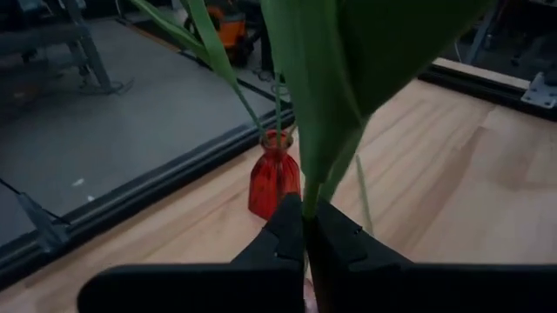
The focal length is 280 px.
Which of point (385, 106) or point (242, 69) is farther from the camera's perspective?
point (242, 69)

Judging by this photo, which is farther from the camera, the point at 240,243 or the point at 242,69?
the point at 242,69

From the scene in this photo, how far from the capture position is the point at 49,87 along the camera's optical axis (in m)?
2.373

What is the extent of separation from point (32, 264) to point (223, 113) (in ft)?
6.166

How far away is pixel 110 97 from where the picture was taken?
2268 mm

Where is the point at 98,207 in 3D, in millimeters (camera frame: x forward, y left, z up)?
(350, 227, -60)

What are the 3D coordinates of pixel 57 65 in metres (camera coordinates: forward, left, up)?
(2.311, 1.851, 0.775)

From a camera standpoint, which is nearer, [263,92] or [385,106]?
[385,106]

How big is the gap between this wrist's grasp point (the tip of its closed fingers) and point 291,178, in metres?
0.221

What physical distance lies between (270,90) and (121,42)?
82.64 inches

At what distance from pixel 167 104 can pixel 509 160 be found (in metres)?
2.181

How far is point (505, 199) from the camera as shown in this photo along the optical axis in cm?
38.6

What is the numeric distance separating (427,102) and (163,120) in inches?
72.88

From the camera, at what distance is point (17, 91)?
7.303 feet

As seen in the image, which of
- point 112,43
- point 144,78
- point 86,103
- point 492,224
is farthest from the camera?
point 112,43

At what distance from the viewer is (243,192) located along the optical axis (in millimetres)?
394

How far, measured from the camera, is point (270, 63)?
257.8 centimetres

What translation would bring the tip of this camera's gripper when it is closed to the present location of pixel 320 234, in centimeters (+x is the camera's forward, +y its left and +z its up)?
(-3.4, -0.1, -0.1)

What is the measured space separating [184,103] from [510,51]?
302.5cm

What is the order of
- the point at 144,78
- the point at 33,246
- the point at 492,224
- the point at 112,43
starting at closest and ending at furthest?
the point at 33,246 → the point at 492,224 → the point at 144,78 → the point at 112,43

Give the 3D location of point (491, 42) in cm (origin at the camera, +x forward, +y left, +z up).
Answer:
(267.4, -202.3, 112.3)

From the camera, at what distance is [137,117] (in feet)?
6.737

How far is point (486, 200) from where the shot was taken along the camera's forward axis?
38.4 cm

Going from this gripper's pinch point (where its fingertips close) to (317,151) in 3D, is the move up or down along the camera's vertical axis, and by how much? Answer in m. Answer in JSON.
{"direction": "up", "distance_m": 0.021}

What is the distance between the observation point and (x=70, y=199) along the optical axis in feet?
4.798

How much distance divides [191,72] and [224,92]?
1.726 ft

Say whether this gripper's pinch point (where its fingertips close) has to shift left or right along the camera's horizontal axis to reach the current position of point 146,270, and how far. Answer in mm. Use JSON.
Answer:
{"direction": "left", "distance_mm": 26}
